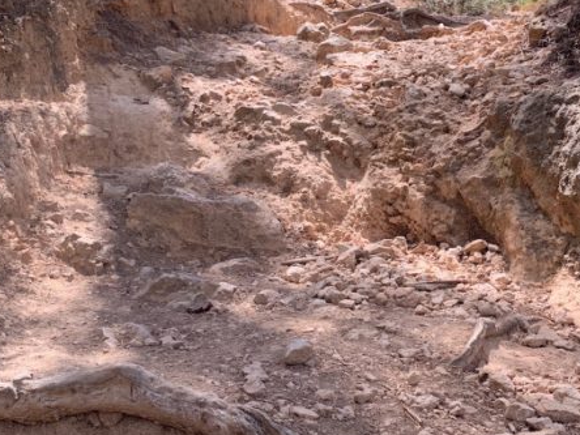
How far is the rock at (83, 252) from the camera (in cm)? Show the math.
Edges: (56, 253), (110, 253)
Physical size: about 29.0 cm
Size in pixels = 110 - 56 = 54 px
Focal length: about 890 px
Depth = focal length * physical size / size in pixels = 890 * 29.0 / 54 = 478.0 cm
